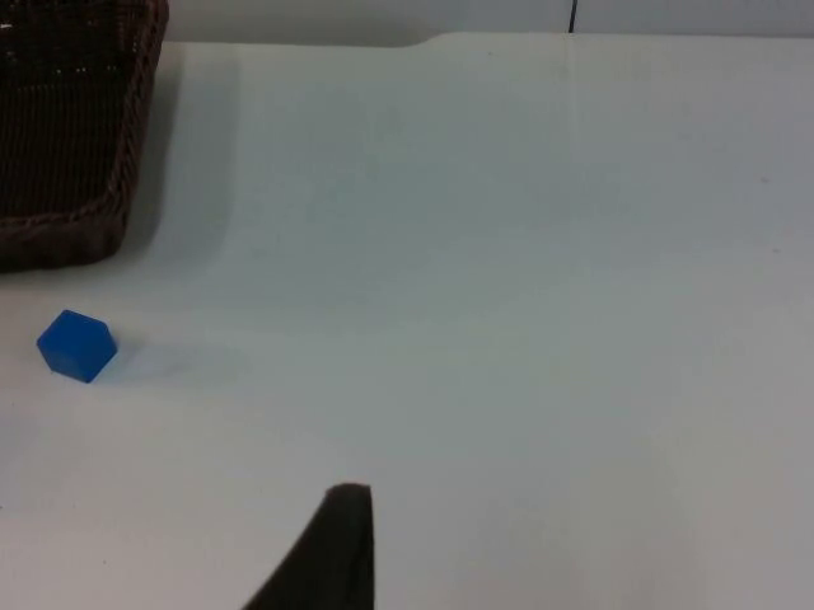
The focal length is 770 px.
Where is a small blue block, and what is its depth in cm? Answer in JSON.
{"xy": [78, 346], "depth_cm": 46.2}
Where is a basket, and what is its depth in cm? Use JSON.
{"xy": [78, 57], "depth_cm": 67.1}
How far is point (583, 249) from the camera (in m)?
0.54
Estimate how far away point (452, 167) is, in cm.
60.4
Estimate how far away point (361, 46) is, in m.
0.74
